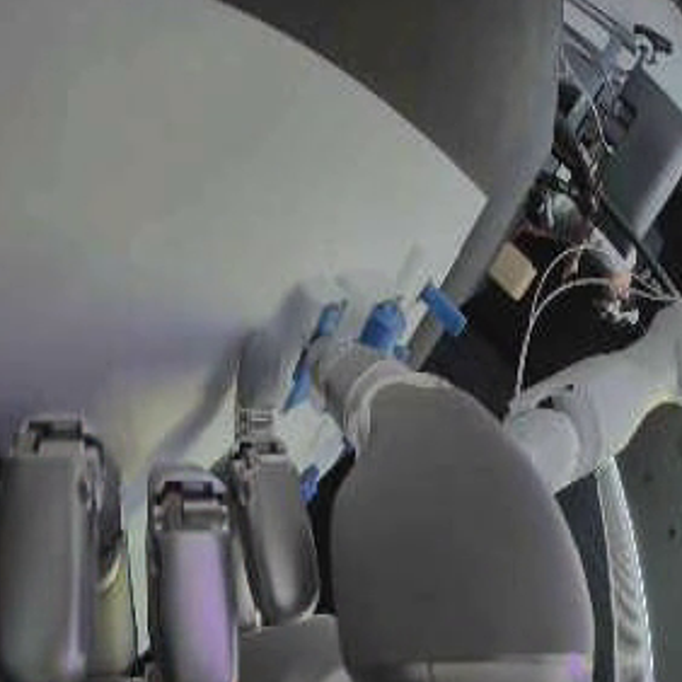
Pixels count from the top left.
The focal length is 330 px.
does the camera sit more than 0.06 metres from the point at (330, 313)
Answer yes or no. yes
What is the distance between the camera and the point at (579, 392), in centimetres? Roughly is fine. around 35 centimetres
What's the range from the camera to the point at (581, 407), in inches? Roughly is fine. around 14 inches
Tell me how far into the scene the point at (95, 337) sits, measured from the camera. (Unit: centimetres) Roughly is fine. around 7 centimetres
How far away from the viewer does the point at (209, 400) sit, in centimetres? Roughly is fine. around 12 centimetres
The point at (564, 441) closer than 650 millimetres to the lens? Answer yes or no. yes
